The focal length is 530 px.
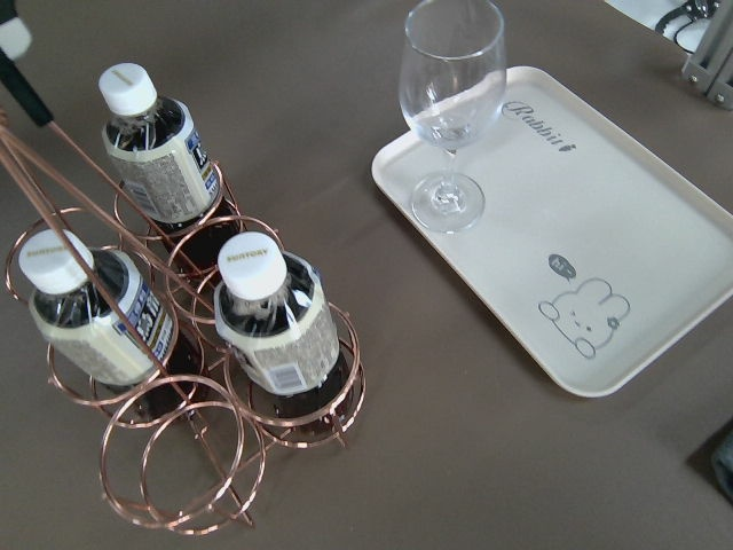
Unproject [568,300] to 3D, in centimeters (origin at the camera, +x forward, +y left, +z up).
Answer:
(45.8, -17.3, -2.4)

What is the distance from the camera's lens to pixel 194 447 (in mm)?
437

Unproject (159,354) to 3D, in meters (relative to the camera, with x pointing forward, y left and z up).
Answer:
(0.341, 0.134, -0.052)

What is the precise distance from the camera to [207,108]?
0.612 metres

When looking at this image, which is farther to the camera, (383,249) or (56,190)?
(56,190)

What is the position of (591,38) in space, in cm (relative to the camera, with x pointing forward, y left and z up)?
(59.4, -25.1, 26.4)

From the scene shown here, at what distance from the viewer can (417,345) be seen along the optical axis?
45.7 centimetres

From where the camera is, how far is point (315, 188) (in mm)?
544

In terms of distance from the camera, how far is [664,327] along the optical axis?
43.8 cm

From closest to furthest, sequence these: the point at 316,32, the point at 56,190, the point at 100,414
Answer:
the point at 100,414 < the point at 56,190 < the point at 316,32

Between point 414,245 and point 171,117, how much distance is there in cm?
24.0

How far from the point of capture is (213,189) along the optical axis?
1.354 feet

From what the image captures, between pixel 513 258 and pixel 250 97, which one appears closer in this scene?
pixel 513 258

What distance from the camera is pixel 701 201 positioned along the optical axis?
479mm

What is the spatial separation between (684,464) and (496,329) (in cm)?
16.8

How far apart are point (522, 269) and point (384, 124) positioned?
22.2 cm

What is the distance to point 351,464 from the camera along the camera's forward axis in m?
0.417

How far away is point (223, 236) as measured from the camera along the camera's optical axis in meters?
0.450

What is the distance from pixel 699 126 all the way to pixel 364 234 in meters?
0.349

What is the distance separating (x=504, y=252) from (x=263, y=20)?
0.438m

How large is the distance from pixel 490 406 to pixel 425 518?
10.0cm

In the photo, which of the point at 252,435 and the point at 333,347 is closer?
the point at 333,347

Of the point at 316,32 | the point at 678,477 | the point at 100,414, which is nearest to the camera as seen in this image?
the point at 678,477
